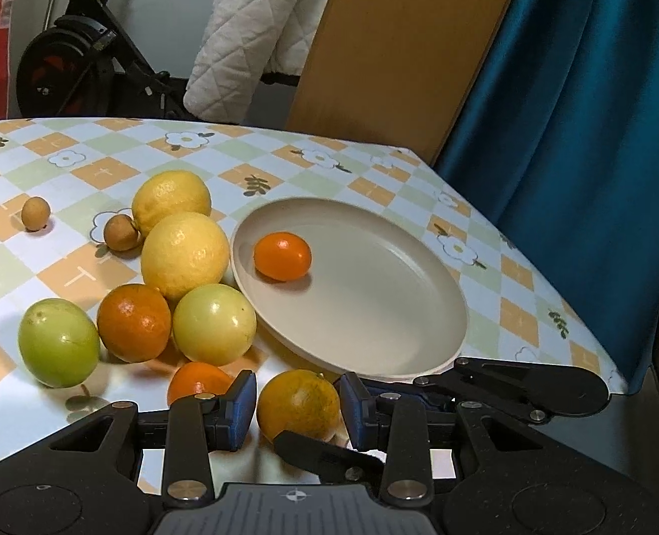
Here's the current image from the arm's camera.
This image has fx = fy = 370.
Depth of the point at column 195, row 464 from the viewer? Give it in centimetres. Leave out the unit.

6.4

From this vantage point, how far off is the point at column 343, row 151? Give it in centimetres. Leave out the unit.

56.0

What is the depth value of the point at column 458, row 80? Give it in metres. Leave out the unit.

0.634

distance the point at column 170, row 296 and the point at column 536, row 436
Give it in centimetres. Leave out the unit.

19.8

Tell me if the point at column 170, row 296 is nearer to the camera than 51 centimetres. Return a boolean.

True

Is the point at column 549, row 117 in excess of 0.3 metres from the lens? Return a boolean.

True

